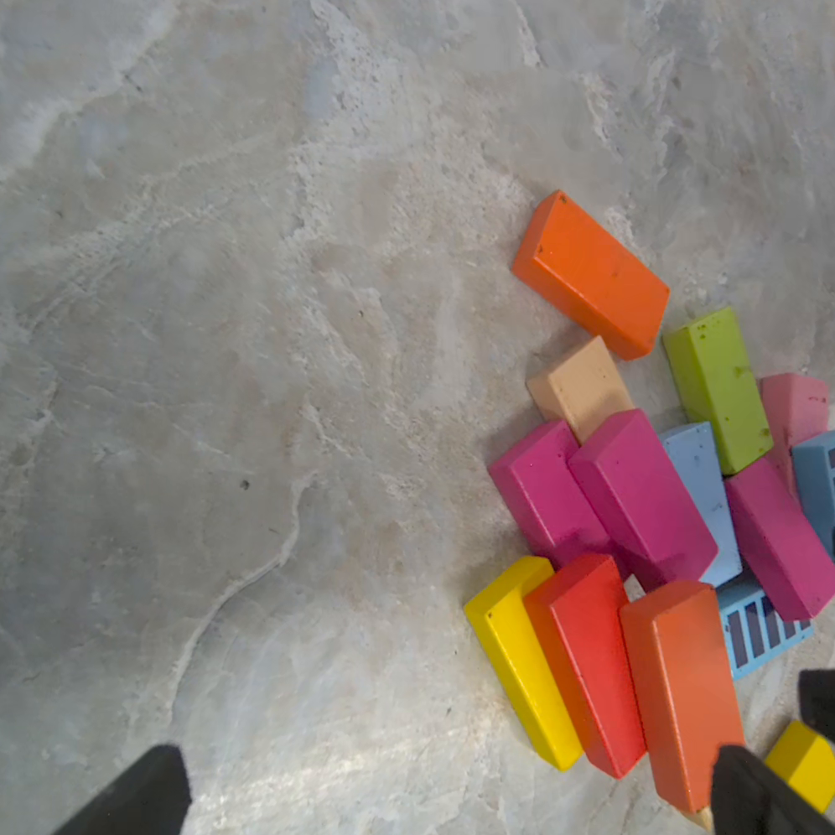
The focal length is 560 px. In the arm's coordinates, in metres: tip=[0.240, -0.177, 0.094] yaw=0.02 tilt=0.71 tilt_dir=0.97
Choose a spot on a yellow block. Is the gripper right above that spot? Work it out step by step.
Yellow block: at (499, 619)
Going straight down, the gripper lands at: (328, 652)
Gap right in the image ≈ 0.051 m
Gap up in the image ≈ 0.007 m
Image right, in the arm's axes = (cos(yaw), sin(yaw)) = (cos(0.02), sin(0.02)) = (1.000, 0.020)
Image up, in the arm's axes = (-sin(yaw), cos(yaw)) = (-0.020, 1.000)
Move = gap right · image right + gap up · image up = 0.051 · (1.000, 0.020) + 0.007 · (-0.020, 1.000) = (0.051, 0.008) m
Target = tip + move = (0.240, -0.177) + (0.051, 0.008) = (0.291, -0.169) m
Distance to move = √(0.051² + 0.008²) = 0.052 m
Lined up (within 0.02 m)? 0.052 ≥ 0.02, so no
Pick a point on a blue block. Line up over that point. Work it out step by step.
Blue block: at (689, 444)
Going straight down, the gripper lands at: (328, 652)
Gap right in the image ≈ 0.140 m
Gap up in the image ≈ 0.062 m
Image right, in the arm's axes = (cos(yaw), sin(yaw)) = (cos(0.02), sin(0.02)) = (1.000, 0.020)
Image up, in the arm's axes = (-sin(yaw), cos(yaw)) = (-0.020, 1.000)
Move = gap right · image right + gap up · image up = 0.140 · (1.000, 0.020) + 0.062 · (-0.020, 1.000) = (0.139, 0.065) m
Target = tip + move = (0.240, -0.177) + (0.139, 0.065) = (0.379, -0.112) m
Distance to move = √(0.139² + 0.065²) = 0.153 m
Lined up before the move (within 0.02 m)? 0.153 ≥ 0.02, so no
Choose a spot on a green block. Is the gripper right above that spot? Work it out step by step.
Green block: at (706, 350)
Going straight down, the gripper lands at: (328, 652)
Gap right in the image ≈ 0.151 m
Gap up in the image ≈ 0.099 m
Image right, in the arm's axes = (cos(yaw), sin(yaw)) = (cos(0.02), sin(0.02)) = (1.000, 0.020)
Image up, in the arm's axes = (-sin(yaw), cos(yaw)) = (-0.020, 1.000)
Move = gap right · image right + gap up · image up = 0.151 · (1.000, 0.020) + 0.099 · (-0.020, 1.000) = (0.149, 0.102) m
Target = tip + move = (0.240, -0.177) + (0.149, 0.102) = (0.389, -0.075) m
Distance to move = √(0.149² + 0.102²) = 0.181 m
Lined up (within 0.02 m)? 0.181 ≥ 0.02, so no
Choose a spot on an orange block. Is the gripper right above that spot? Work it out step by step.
Orange block: at (577, 266)
Going straight down, the gripper lands at: (328, 652)
Gap right in the image ≈ 0.084 m
Gap up in the image ≈ 0.121 m
Image right, in the arm's axes = (cos(yaw), sin(yaw)) = (cos(0.02), sin(0.02)) = (1.000, 0.020)
Image up, in the arm's axes = (-sin(yaw), cos(yaw)) = (-0.020, 1.000)
Move = gap right · image right + gap up · image up = 0.084 · (1.000, 0.020) + 0.121 · (-0.020, 1.000) = (0.082, 0.123) m
Target = tip + move = (0.240, -0.177) + (0.082, 0.123) = (0.322, -0.054) m
Distance to move = √(0.082² + 0.123²) = 0.148 m
Lined up (within 0.02 m)? 0.148 ≥ 0.02, so no
